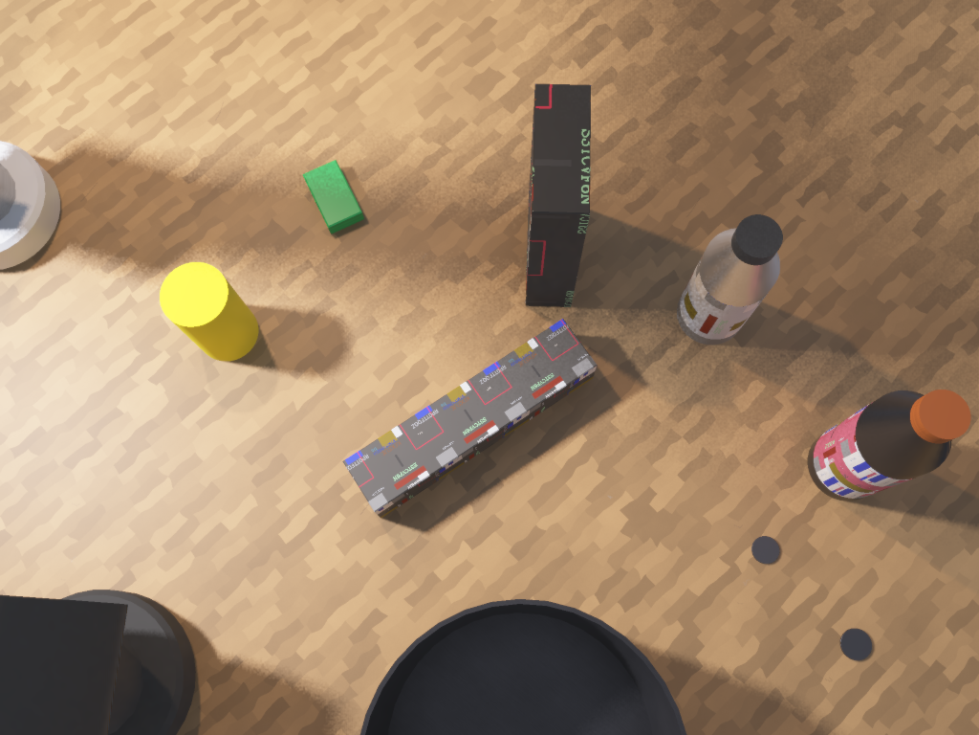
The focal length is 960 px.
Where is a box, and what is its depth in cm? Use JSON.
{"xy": [557, 192], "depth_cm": 60.0}
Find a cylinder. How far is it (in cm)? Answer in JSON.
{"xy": [208, 311], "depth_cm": 67.6}
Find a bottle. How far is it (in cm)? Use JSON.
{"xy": [887, 443], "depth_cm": 59.8}
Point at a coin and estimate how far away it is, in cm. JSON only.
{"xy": [765, 549], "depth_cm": 71.2}
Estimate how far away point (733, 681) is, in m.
0.69
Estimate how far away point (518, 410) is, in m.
0.70
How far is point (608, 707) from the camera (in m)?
0.68
